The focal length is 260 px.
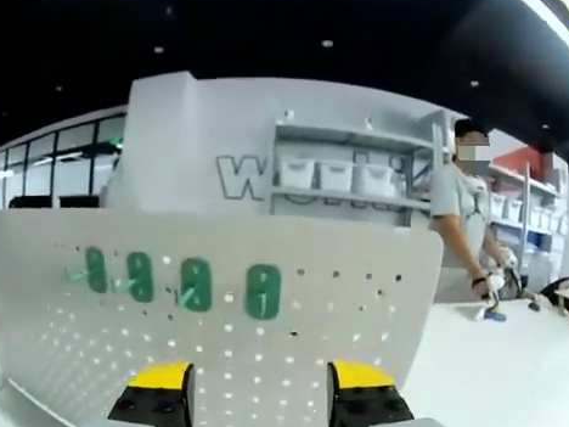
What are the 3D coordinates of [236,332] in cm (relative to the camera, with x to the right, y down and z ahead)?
(-3.7, 9.4, 18.5)

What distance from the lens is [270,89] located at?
2626mm

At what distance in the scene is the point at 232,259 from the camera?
182 mm

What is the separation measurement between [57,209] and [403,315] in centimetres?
33.5

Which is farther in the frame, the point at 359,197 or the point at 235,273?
the point at 359,197

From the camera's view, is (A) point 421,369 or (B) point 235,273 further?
(A) point 421,369

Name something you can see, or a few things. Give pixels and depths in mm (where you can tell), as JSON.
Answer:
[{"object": "tabletop", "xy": [499, 393]}, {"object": "white mounting plate", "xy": [353, 308], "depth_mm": 184}]

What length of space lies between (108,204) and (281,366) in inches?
105.67

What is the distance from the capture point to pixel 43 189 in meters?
3.057

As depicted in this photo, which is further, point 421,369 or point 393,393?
point 421,369

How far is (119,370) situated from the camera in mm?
189

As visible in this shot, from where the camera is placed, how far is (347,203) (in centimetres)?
261.2

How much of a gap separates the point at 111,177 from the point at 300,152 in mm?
1976

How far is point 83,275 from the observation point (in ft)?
0.605

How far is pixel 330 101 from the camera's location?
2.624 metres

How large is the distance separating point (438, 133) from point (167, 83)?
110.20 inches

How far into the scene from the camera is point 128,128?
2.385 metres

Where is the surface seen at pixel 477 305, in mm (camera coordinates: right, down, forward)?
(957, 405, 938)
